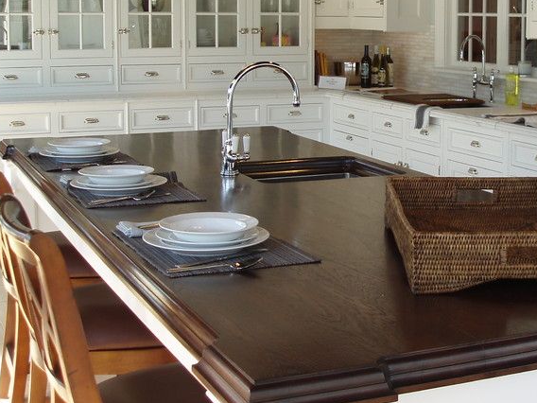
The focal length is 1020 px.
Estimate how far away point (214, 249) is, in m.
2.359
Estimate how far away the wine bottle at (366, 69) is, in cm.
772.3
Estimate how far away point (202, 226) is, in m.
2.465
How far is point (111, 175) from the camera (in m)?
3.232
